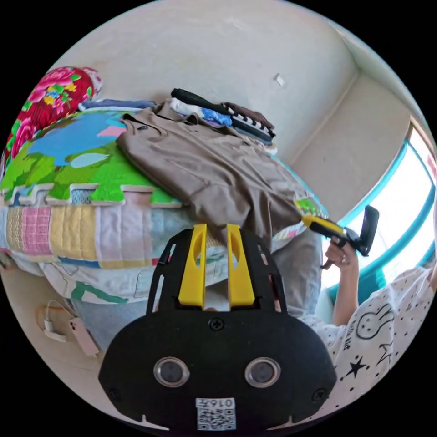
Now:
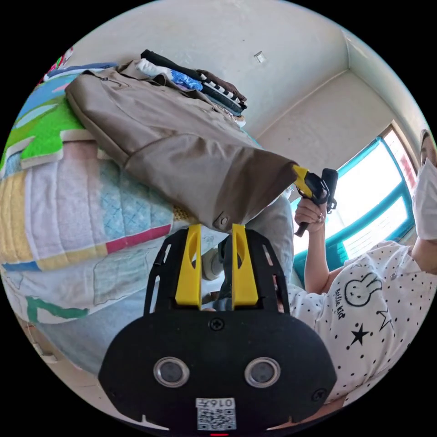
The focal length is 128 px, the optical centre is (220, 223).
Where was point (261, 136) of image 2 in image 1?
[296, 160]
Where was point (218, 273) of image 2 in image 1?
hidden
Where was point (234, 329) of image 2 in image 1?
on the gripper
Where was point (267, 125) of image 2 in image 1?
[301, 148]
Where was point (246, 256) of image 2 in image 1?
moved
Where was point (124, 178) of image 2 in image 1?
[167, 219]
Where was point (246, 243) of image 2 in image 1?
moved
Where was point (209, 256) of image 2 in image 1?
hidden
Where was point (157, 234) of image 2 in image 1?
hidden
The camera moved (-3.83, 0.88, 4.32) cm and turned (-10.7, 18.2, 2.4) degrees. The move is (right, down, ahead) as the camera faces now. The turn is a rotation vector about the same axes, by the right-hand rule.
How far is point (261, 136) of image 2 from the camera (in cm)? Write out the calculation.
Match in image 1: (296, 160)
Lens distortion: too large to triangulate
Estimated depth ≈ 152.0 cm
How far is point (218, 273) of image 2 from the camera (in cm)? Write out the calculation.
Match in image 1: hidden, so can't triangulate
Estimated depth ≈ 68.6 cm
